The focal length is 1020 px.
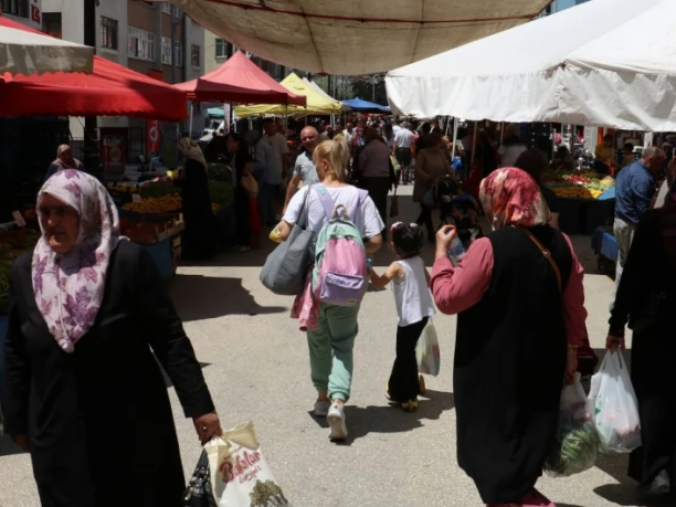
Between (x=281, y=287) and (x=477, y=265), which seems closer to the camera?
(x=477, y=265)

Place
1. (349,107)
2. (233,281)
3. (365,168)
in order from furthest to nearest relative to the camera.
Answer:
(349,107)
(365,168)
(233,281)

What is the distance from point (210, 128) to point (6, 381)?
4934 cm

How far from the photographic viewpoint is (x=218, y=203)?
576 inches

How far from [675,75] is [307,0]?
6021mm

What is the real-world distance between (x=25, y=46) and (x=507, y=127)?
407 inches

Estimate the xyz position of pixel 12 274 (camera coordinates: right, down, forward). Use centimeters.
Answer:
(-113, 7, 354)

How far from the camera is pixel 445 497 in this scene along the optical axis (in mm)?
5311

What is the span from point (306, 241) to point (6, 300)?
2143 mm

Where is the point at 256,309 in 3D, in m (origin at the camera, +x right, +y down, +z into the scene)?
(-0.84, 0.58, 10.47)

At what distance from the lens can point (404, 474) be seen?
563 cm

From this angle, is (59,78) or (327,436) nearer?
(327,436)

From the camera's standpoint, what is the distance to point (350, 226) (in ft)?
20.4

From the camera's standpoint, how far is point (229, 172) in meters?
17.0

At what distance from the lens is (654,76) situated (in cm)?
495

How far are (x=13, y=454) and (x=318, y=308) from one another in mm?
1981

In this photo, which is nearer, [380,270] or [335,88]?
[380,270]

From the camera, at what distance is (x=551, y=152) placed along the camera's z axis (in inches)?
958

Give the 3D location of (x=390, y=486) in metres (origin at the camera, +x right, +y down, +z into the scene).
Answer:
(0.28, 1.25, 5.45)

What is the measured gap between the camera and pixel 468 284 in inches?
172

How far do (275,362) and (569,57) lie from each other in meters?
3.91

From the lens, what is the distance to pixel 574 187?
16.4 meters

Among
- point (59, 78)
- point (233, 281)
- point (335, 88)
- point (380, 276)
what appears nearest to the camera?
point (380, 276)
